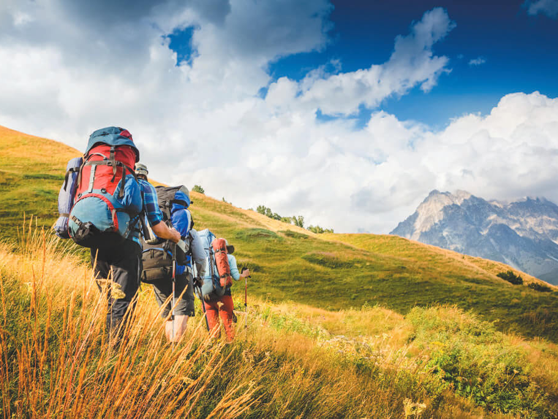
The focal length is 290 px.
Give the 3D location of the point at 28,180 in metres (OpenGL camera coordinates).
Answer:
(-19.73, 2.24, -22.48)

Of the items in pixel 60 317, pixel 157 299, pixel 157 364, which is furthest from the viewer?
pixel 157 299

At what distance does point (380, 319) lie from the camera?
39.2 feet

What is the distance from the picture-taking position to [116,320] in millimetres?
2730

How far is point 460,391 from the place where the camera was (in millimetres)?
5129

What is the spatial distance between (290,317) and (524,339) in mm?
9347

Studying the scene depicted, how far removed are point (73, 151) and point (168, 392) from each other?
162 feet

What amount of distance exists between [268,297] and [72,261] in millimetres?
10348

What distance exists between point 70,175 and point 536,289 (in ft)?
102

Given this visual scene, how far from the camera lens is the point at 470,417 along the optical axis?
3925 millimetres

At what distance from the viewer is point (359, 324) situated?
434 inches

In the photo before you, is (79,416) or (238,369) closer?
(79,416)

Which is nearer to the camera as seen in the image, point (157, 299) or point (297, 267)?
point (157, 299)

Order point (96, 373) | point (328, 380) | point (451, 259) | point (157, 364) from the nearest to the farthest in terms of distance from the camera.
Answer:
point (96, 373) → point (157, 364) → point (328, 380) → point (451, 259)

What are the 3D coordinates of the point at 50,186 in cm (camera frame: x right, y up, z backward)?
(-1740, 170, -2178)

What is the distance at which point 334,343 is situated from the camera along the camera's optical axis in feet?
15.0

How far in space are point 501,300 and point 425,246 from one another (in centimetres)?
2854

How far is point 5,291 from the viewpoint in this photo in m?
2.83

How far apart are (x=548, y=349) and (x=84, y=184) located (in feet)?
43.0

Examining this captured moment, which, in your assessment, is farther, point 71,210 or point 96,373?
point 71,210

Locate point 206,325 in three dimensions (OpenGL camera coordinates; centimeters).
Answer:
(-114, -182, -454)

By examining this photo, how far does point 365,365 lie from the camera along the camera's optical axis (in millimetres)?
4035

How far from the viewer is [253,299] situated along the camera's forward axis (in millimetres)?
10647
